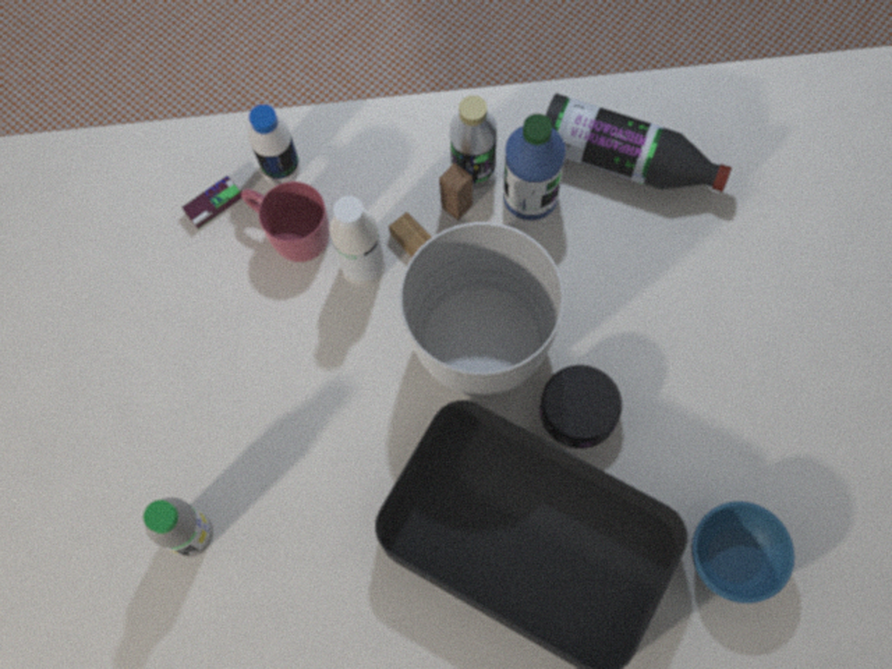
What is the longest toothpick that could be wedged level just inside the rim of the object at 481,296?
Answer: 15.7cm
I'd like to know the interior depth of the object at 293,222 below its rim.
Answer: 5.9cm
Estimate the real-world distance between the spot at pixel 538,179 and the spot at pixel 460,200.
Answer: 9.9cm
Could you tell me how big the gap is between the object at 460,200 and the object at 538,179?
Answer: 3.7cm
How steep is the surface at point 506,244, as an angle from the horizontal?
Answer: 87 deg
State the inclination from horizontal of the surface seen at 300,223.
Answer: 0 deg
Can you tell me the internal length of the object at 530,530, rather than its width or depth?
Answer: 27.4cm
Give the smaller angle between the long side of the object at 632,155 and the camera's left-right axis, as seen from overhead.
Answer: 22 deg
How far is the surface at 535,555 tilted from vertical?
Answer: 90 deg
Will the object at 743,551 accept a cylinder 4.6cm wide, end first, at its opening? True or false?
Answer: True
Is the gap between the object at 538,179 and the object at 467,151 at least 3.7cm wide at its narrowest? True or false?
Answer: False
